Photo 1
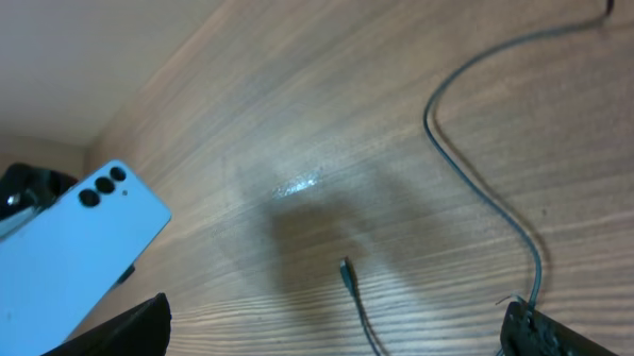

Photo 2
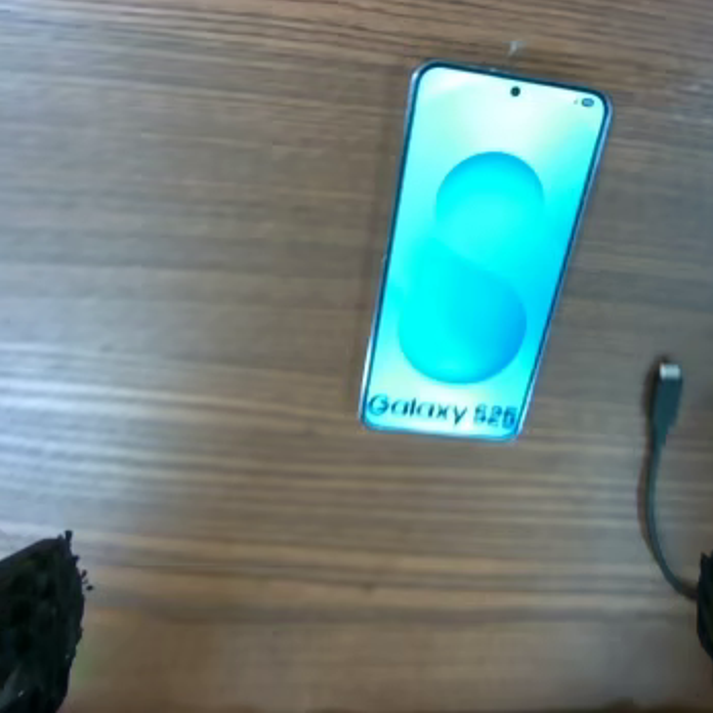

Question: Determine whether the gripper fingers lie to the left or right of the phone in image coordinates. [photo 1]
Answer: right

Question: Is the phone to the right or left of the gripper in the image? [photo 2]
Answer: right

